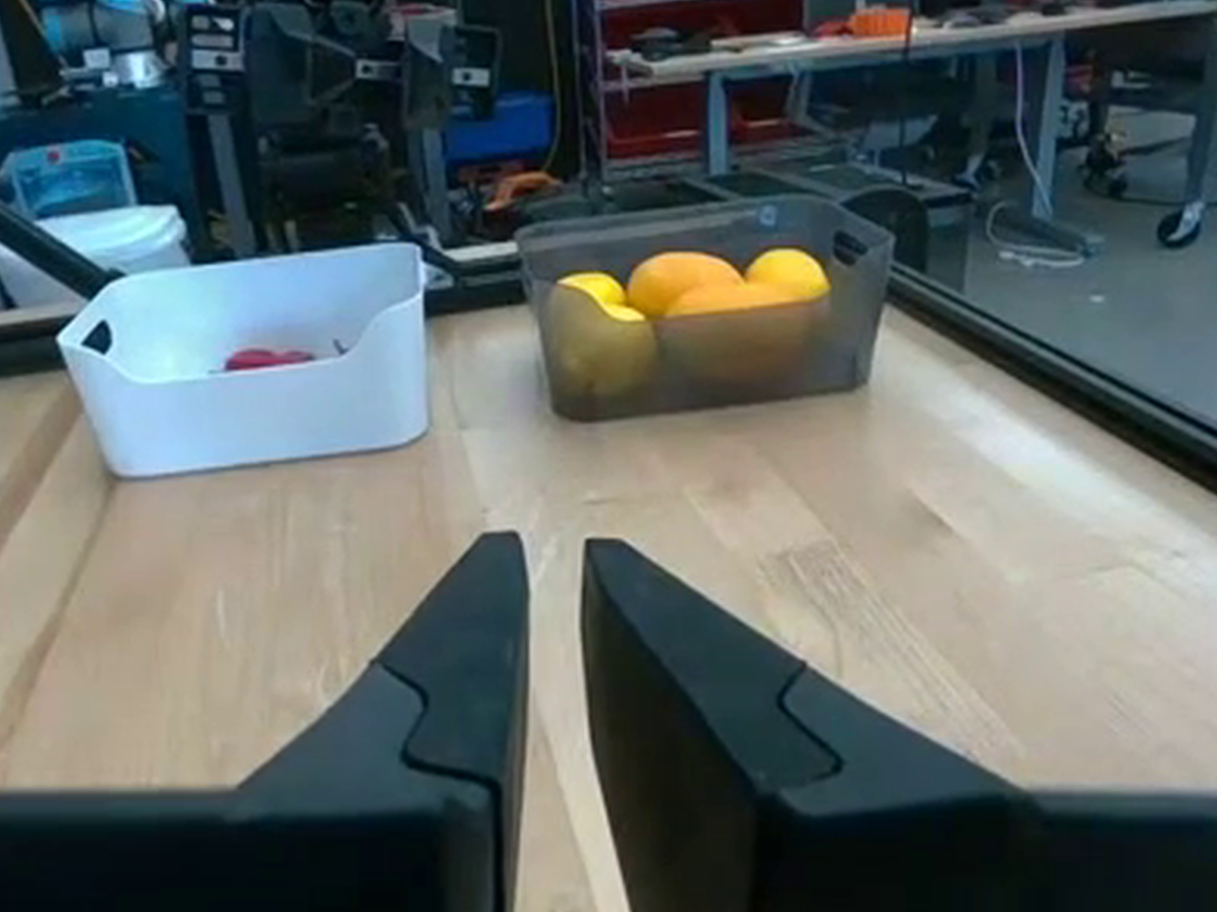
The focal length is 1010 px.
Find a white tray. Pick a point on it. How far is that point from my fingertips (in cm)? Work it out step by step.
Where the fingertips would meet: pixel (560, 582), depth ≈ 10.9 cm
White tray: pixel (185, 418), depth ≈ 53.2 cm
Forward = object depth - fingertip depth = 53.2 - 10.9 = 42.3 cm
Right of the fingertips ≈ -15.6 cm
Down from the fingertips ≈ -1.4 cm
Total distance = sqrt(forward^2 + right^2 + down^2) = sqrt(42.3^2 + (-15.6)^2 + (-1.4)^2) = 45.1 cm
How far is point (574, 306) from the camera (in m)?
0.544
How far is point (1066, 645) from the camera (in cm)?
35.1
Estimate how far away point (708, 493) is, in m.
0.471
